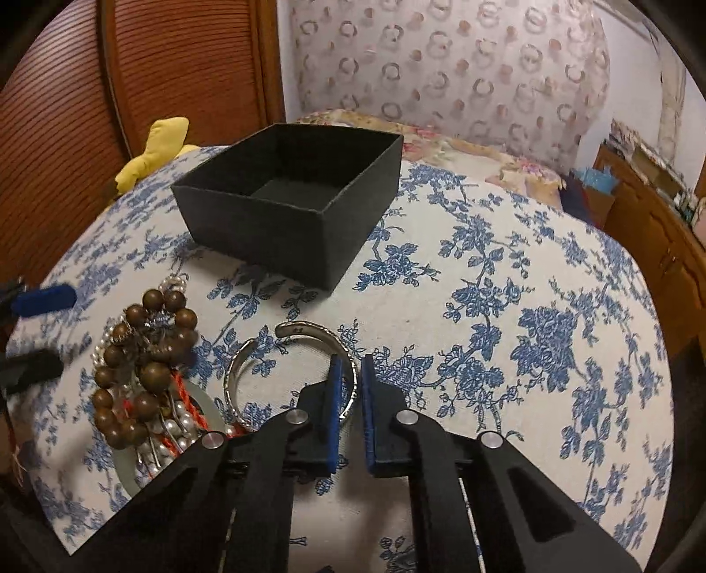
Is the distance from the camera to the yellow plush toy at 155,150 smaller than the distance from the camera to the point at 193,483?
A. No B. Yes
A. No
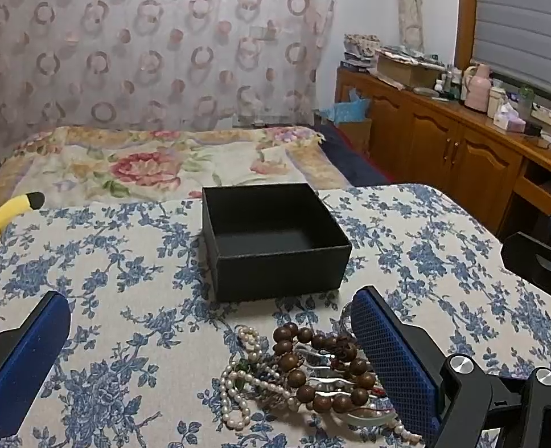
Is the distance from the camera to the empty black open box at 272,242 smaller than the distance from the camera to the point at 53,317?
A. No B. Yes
A. No
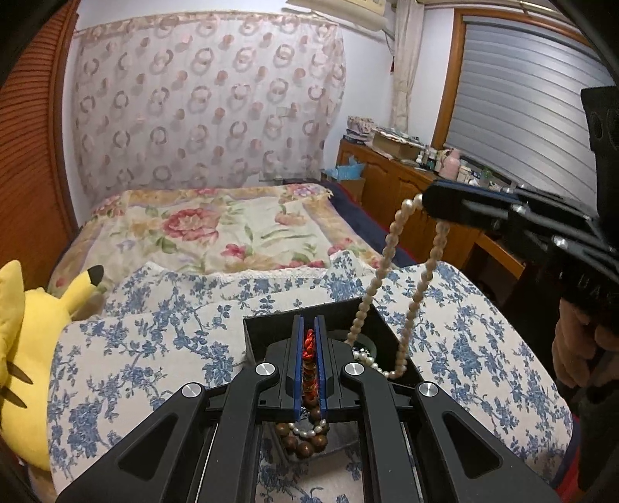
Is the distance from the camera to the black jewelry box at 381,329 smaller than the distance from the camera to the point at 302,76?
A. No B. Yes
B. Yes
